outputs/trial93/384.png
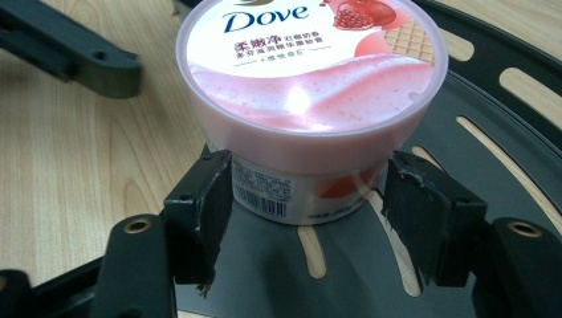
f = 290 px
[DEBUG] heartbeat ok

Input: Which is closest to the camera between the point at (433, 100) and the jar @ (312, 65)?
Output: The jar @ (312, 65).
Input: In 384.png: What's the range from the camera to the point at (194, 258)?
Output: 0.066 m.
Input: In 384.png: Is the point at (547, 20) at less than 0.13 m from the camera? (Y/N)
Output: N.
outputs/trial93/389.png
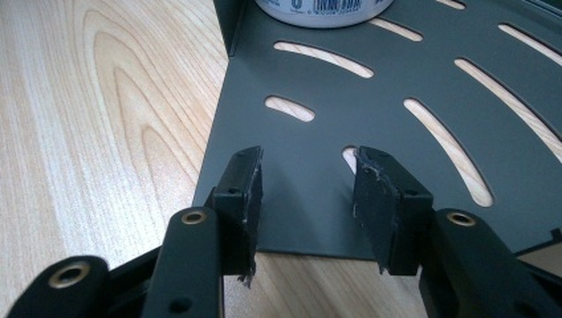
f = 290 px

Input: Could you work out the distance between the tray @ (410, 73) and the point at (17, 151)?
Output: 0.193 m.
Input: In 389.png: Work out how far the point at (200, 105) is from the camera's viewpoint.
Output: 0.142 m.
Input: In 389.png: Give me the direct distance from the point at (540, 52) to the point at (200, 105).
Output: 0.173 m.
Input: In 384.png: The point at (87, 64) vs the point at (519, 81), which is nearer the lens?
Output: The point at (87, 64).
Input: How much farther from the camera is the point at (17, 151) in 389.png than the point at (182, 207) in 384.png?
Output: 0.071 m.
